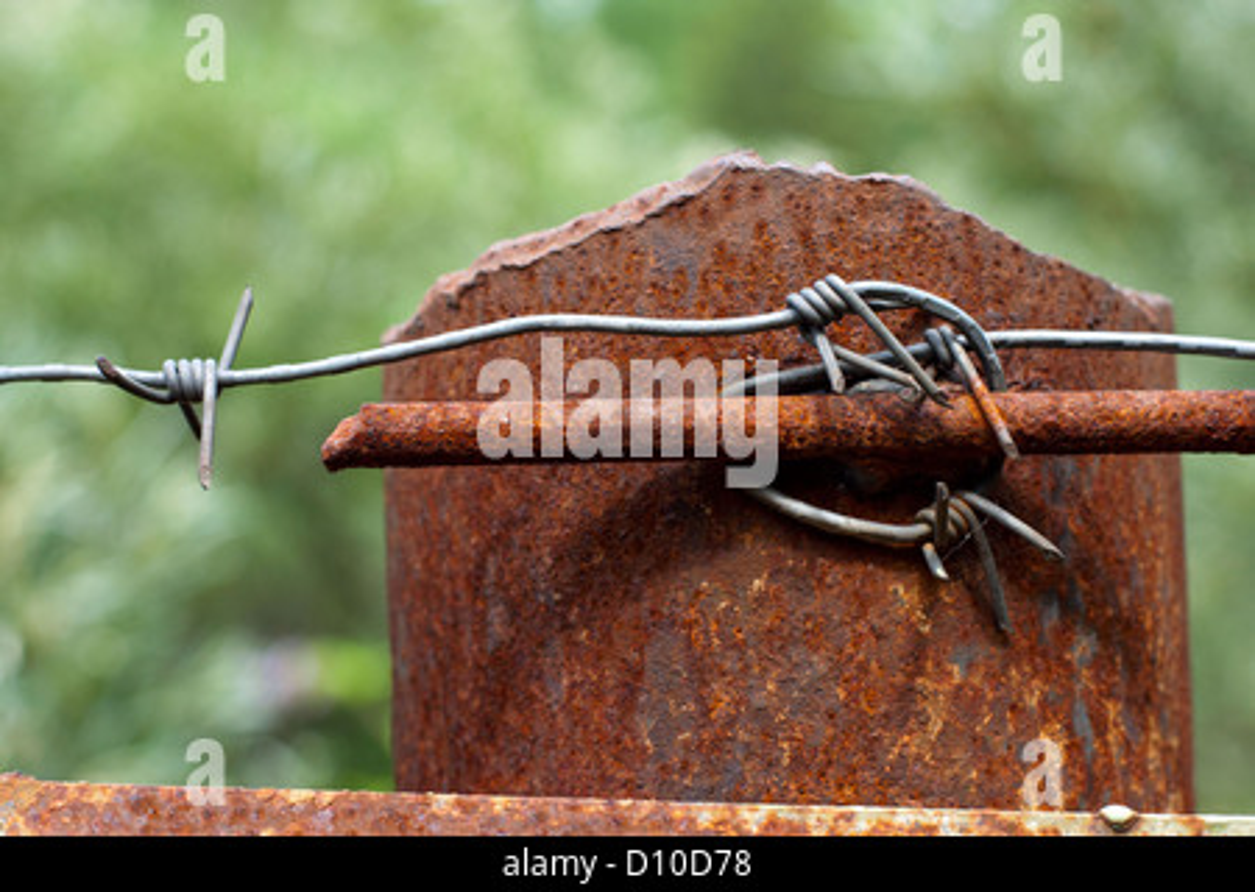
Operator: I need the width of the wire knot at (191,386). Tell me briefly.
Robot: Looks like 1.8 centimeters.
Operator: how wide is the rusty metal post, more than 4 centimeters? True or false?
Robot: true
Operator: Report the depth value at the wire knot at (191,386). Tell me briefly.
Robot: Estimated at 29.2 centimeters.
